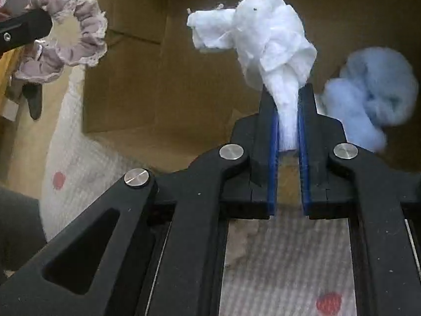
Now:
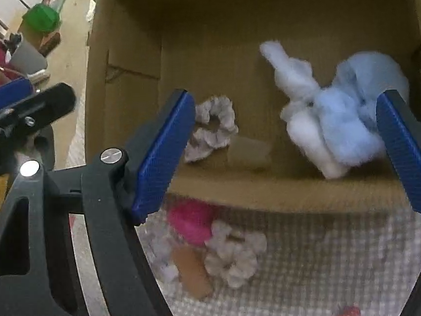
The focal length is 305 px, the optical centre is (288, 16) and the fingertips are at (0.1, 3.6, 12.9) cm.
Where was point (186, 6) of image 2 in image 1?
out of view
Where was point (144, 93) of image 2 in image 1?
[146, 59]
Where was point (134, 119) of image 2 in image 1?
[134, 85]
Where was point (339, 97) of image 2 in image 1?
[349, 89]
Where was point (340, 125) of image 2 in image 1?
[348, 118]
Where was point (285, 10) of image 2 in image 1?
out of view
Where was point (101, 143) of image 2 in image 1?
[102, 108]
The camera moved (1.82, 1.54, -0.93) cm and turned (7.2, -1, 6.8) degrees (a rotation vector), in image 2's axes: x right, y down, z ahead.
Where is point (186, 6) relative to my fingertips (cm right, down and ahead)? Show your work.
Same point in image 1: out of view, so can't triangulate
Depth ≈ 33.6 cm
Right of the camera ≈ -11.6 cm
Down from the camera ≈ -1.1 cm
Offset = (right, down, depth) − fingertips = (-11.6, -1.1, 33.6) − (0.1, 3.6, 12.9) = (-11.7, -4.7, 20.7) cm
Is that point where the fingertips would close? no
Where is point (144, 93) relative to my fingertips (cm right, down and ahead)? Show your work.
Same point in image 1: (146, 59)
Lens distortion: too large to triangulate
Depth ≈ 30.2 cm
Right of the camera ≈ -15.8 cm
Down from the camera ≈ 8.5 cm
Offset = (right, down, depth) − fingertips = (-15.8, 8.5, 30.2) − (0.1, 3.6, 12.9) = (-15.9, 4.9, 17.3) cm
Is that point where the fingertips would close? no
